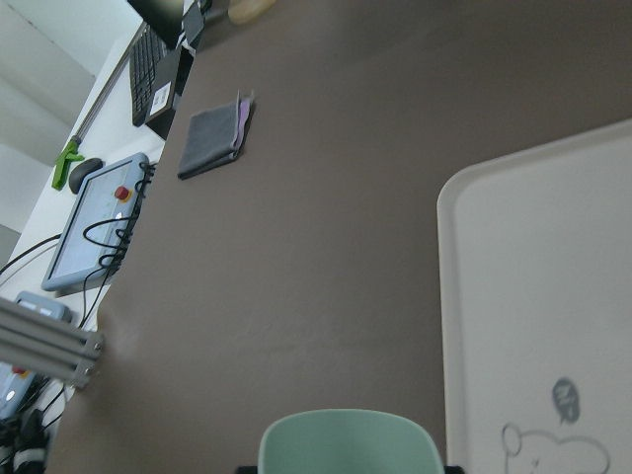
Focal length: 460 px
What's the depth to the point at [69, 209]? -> roughly 42.3 inches
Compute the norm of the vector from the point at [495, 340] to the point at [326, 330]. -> roughly 6.3 inches
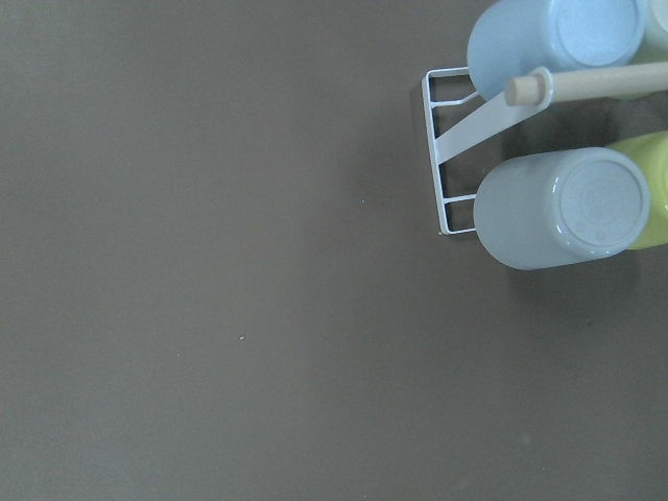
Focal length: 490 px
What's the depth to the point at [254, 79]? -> roughly 15.2 inches
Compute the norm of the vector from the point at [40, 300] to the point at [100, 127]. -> roughly 5.5 inches
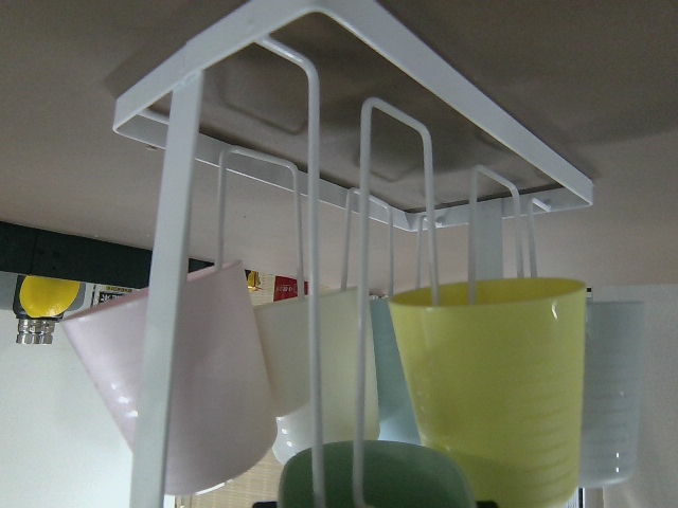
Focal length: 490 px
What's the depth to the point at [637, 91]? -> roughly 7.4 inches
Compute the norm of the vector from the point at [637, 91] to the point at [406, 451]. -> roughly 6.3 inches
